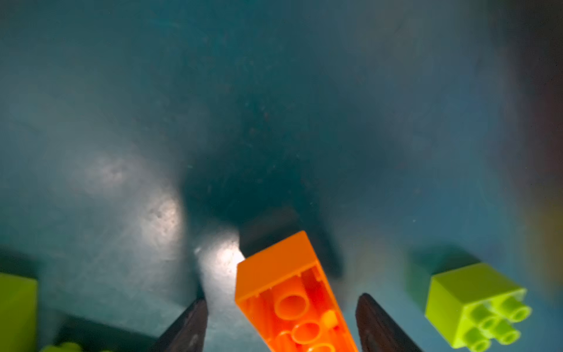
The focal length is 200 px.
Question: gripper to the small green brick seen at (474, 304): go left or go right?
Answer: Right

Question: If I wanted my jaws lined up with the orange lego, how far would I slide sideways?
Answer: Right by 0.1 in

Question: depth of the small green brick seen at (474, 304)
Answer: About 3.7 in

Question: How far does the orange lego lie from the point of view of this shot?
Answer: About 2.8 in

